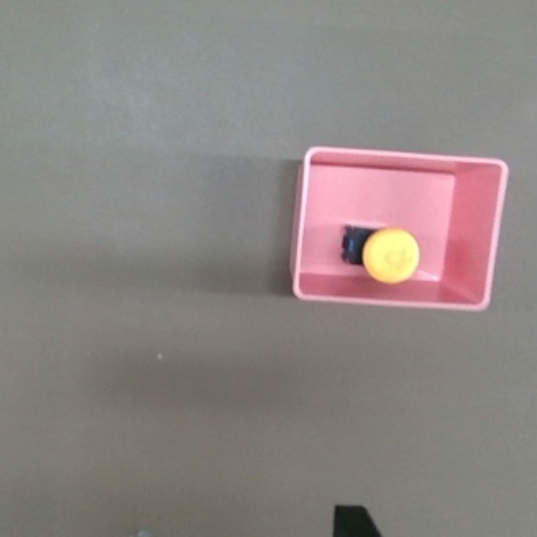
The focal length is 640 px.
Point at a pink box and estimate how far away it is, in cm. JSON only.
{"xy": [447, 197], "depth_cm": 51.6}
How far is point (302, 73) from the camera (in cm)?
50.0
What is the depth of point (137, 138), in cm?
50.9
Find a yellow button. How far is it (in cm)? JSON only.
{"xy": [393, 253], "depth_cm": 44.5}
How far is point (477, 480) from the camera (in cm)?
56.3
